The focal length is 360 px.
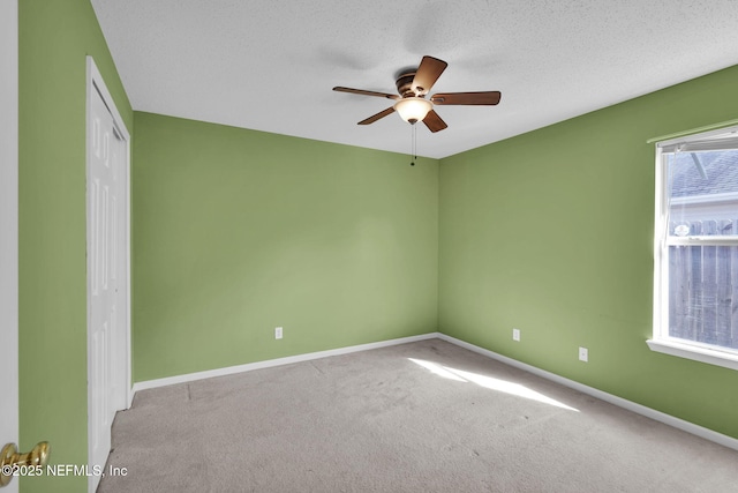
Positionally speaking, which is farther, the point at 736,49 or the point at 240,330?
the point at 240,330

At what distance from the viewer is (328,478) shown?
198cm

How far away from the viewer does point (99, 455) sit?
6.36ft

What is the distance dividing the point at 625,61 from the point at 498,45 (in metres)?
0.85

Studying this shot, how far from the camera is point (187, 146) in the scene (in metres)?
3.22

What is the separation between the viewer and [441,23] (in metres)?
1.83

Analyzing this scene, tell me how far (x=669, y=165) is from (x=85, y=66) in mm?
3592

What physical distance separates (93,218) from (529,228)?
3.46m

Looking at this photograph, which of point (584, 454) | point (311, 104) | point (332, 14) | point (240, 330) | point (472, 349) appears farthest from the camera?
point (472, 349)

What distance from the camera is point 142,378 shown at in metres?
3.08

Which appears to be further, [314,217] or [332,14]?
[314,217]

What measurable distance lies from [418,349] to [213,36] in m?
3.59

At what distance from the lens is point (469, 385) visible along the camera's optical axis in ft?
10.5

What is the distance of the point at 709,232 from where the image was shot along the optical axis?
2.42 meters

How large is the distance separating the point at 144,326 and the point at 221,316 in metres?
0.62

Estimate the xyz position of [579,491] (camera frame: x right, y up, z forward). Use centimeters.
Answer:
(111, -129, 188)

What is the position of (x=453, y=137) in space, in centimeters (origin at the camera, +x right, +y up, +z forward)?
(89, 114, 375)

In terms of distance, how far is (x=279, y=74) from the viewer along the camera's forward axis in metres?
2.37

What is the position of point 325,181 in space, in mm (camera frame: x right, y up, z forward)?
(-476, 711, 3918)

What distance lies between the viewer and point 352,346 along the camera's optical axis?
13.5 ft

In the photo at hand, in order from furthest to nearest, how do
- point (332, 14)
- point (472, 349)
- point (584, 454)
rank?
point (472, 349), point (584, 454), point (332, 14)

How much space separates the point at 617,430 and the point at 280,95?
341 cm

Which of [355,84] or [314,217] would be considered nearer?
[355,84]
